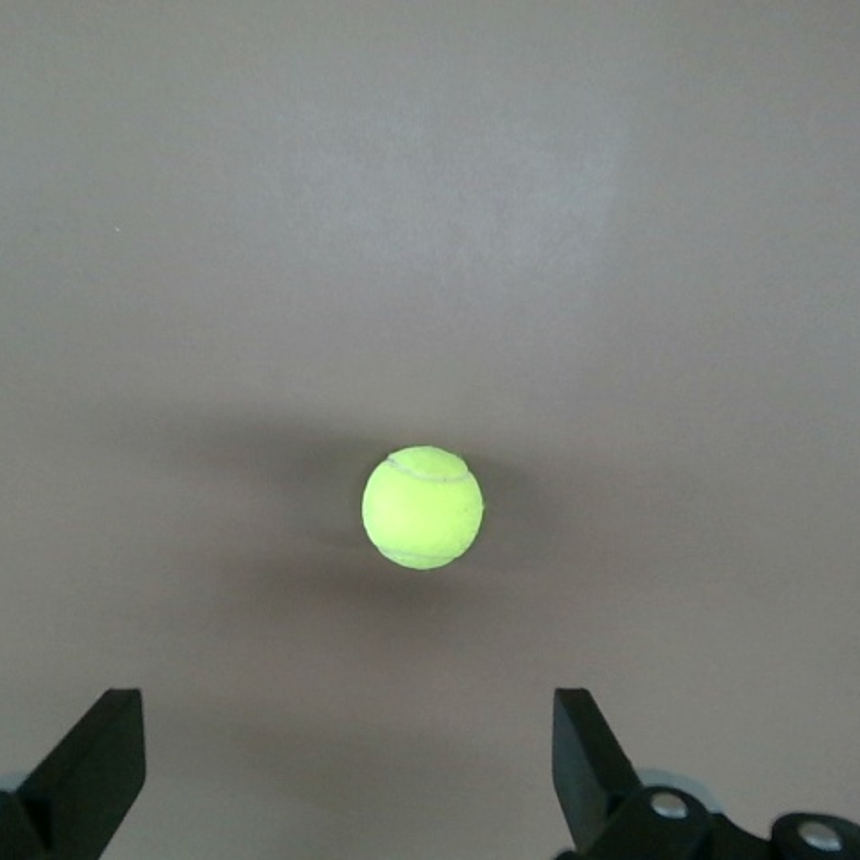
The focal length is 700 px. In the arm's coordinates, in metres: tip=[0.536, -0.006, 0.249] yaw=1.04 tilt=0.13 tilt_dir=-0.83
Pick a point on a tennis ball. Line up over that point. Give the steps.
Tennis ball: pixel (421, 506)
Going straight down, the gripper lands at: (390, 472)
Error right in the image ≈ 0.017 m
Error up in the image ≈ -0.015 m
Image right, in the arm's axes = (cos(yaw), sin(yaw)) = (cos(1.04), sin(1.04)) = (0.506, 0.862)
Image up, in the arm's axes = (-sin(yaw), cos(yaw)) = (-0.862, 0.506)
Move = error right * image right + error up * image up = 0.017 * (0.506, 0.862) + (-0.015) * (-0.862, 0.506) = (0.022, 0.007) m
Goal = tip + move = (0.536, -0.006) + (0.022, 0.007) = (0.558, 0.001) m
Distance to move = sqrt(0.022^2 + 0.007^2) = 0.023 m
Lined up before the move (within 0.02 m)? 0.023 >= 0.02, so no
